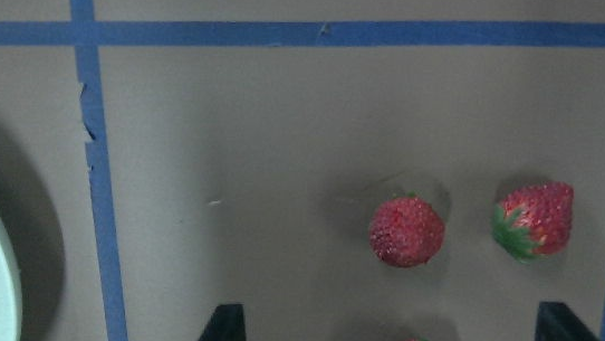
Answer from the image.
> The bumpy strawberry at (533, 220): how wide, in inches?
1.2
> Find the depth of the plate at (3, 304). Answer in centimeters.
22.9
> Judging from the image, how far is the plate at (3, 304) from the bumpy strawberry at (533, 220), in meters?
0.230
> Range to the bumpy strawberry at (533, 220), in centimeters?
20.9
